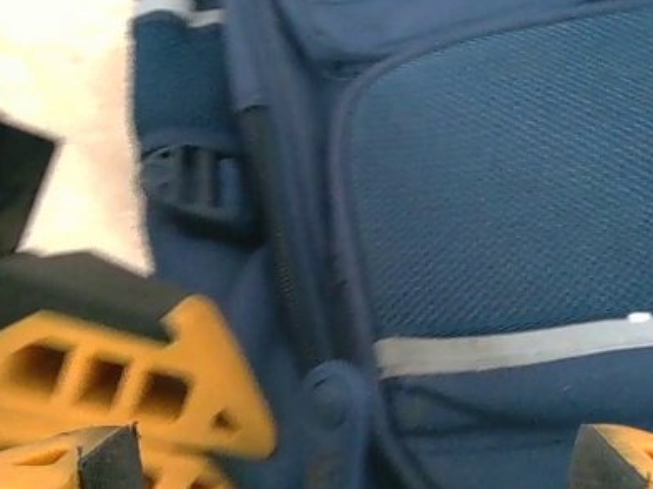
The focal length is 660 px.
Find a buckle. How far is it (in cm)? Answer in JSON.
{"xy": [196, 182], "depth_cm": 21.8}
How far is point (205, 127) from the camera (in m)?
0.235
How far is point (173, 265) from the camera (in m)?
0.207
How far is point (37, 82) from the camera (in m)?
0.359
